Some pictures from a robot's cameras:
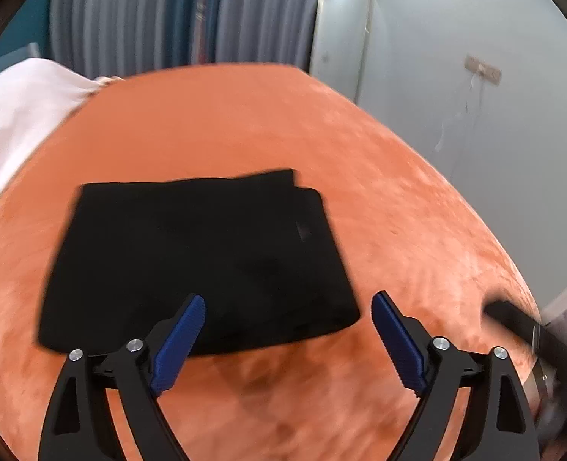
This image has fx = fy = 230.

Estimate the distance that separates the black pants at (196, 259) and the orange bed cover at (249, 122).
40.6 cm
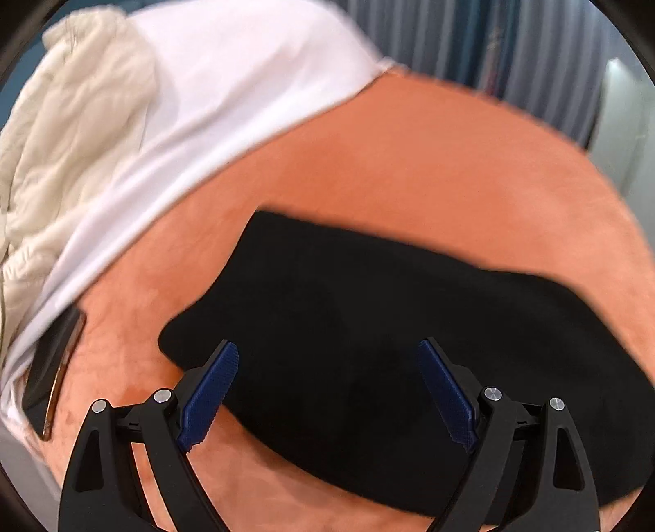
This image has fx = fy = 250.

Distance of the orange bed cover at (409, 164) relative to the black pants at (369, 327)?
28.7 cm
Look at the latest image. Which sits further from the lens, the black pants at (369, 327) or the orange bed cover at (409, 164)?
the orange bed cover
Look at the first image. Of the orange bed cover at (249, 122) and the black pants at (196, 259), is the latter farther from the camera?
no
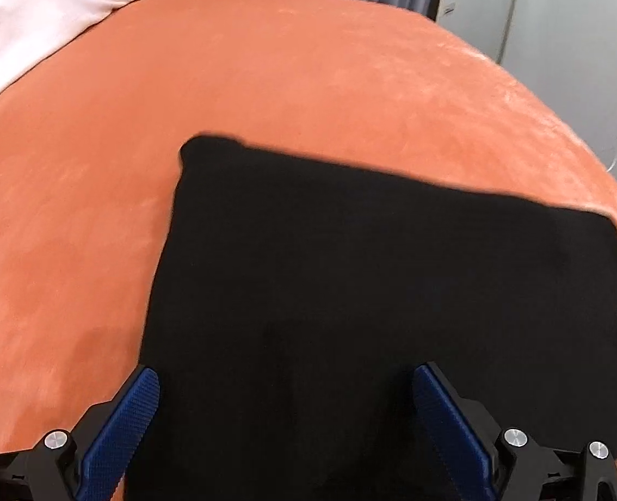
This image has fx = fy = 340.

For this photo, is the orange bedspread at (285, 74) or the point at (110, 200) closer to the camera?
the point at (110, 200)
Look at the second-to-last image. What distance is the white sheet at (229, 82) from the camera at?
31.7 cm
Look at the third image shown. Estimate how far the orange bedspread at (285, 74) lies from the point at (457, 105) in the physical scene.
25.5 cm
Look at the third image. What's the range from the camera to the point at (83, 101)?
33.3 cm
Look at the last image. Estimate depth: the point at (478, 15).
175.8 cm
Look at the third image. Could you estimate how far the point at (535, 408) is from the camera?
14.3 cm
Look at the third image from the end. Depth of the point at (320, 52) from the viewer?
196.4 cm
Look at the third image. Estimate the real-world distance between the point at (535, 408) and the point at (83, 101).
53.5 cm
